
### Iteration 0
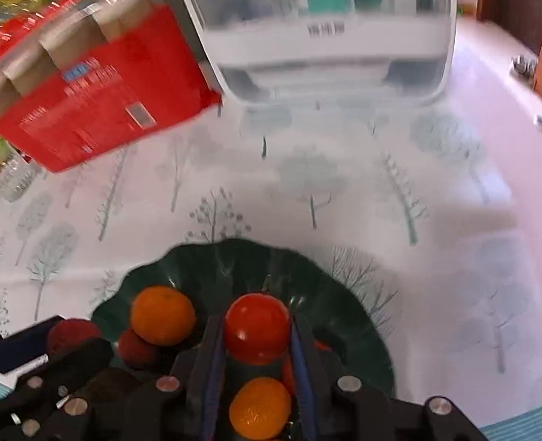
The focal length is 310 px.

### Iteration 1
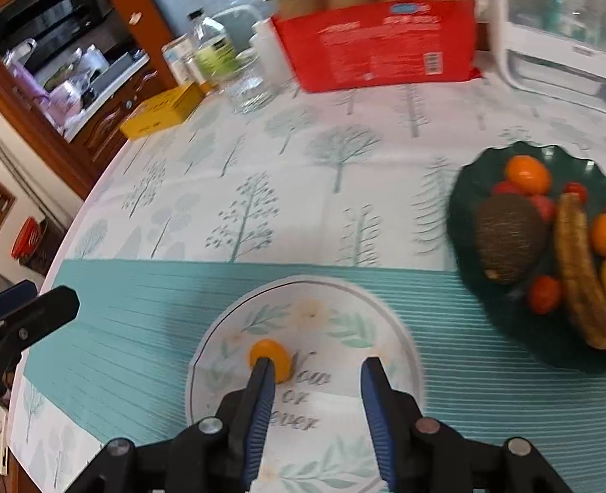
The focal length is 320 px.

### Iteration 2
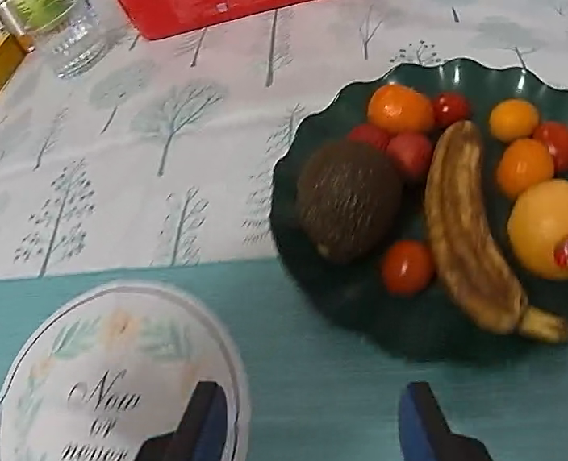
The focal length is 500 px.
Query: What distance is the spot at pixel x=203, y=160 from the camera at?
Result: 39.6 cm
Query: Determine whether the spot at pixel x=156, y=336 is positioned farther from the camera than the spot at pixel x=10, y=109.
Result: no
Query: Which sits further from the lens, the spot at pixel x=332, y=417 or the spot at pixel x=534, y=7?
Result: the spot at pixel x=534, y=7
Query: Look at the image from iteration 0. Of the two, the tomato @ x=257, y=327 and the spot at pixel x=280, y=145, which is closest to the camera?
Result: the tomato @ x=257, y=327
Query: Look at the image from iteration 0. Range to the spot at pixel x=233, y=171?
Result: 29.9 cm
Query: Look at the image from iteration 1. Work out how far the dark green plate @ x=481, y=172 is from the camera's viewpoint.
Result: 26.1 cm
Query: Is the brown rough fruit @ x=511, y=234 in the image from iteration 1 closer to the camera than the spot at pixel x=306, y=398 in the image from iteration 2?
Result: yes
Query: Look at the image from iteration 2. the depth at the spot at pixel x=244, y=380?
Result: 27.8 cm
